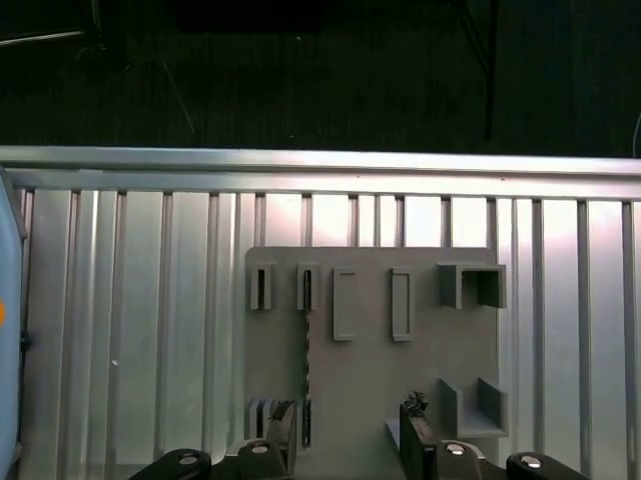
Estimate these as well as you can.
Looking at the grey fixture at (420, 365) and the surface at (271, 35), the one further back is the surface at (271, 35).
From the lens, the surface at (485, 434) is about 286 millimetres away.
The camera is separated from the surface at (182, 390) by 329 millimetres.
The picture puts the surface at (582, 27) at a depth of 1200 millimetres.
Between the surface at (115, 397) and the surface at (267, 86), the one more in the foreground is the surface at (115, 397).
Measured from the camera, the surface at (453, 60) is 1165 millimetres away.
